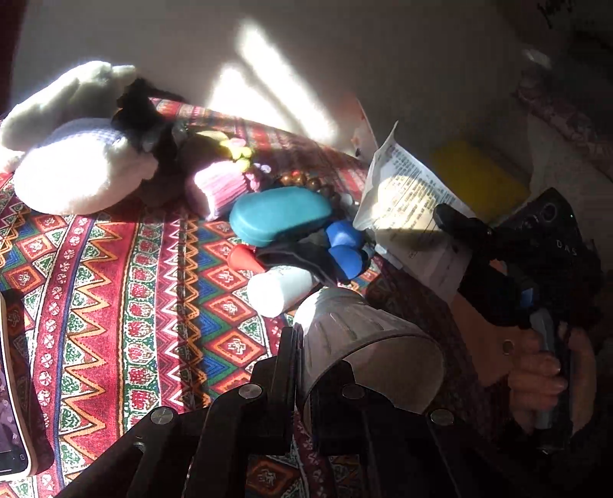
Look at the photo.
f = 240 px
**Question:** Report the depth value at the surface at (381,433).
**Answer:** 5.2 cm

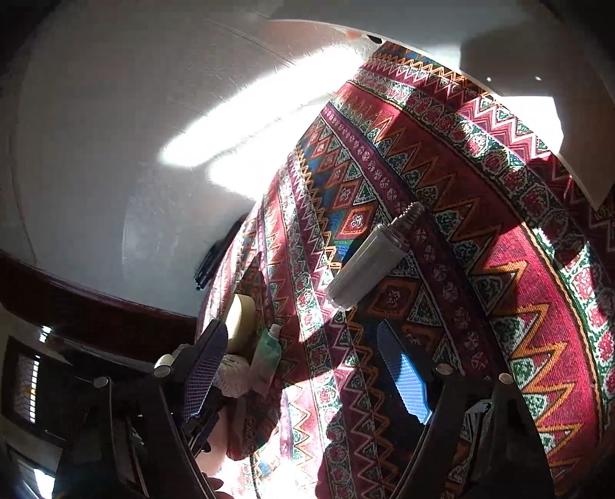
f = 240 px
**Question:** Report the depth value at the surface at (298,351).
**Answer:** 24.2 cm

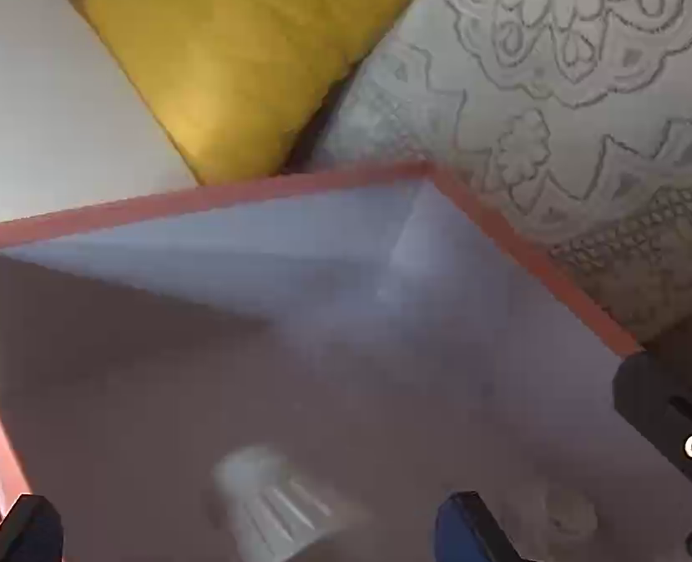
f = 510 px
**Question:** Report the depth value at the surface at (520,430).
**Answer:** 40.6 cm

